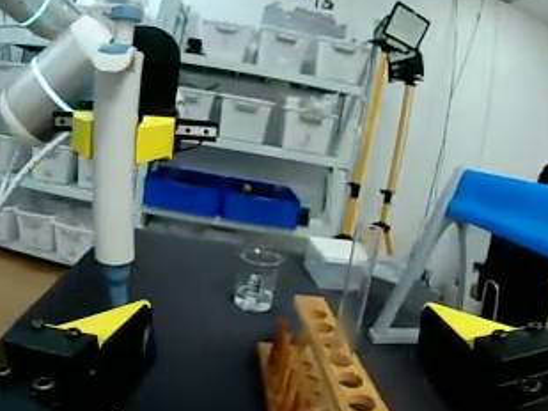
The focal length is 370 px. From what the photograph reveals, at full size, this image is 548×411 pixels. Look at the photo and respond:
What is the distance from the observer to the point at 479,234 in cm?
245.3

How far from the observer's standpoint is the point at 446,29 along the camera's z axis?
2459 millimetres

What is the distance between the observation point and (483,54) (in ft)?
8.286

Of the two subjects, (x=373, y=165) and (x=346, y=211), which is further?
(x=373, y=165)

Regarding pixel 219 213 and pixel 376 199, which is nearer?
pixel 219 213

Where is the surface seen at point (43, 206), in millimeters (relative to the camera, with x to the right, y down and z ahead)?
(-1459, 31, 2051)

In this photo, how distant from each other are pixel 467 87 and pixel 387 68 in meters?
0.782

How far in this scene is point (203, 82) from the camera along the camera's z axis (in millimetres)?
2251

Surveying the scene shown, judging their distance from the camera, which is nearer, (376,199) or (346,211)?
(346,211)

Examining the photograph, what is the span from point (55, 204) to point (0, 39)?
1136mm

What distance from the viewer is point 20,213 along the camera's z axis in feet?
6.121

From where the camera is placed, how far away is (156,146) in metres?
0.210

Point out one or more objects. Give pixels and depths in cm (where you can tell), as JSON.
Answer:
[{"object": "rack", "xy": [327, 410], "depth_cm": 26.2}, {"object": "beaker", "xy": [259, 277]}, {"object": "pipette", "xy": [117, 162], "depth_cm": 18.3}]

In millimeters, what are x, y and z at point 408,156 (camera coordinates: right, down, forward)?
(985, -349, 2601)

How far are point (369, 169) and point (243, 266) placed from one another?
2.189 meters

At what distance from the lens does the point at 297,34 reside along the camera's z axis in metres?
1.913

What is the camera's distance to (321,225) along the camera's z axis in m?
2.206

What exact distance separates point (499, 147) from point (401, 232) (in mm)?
1134
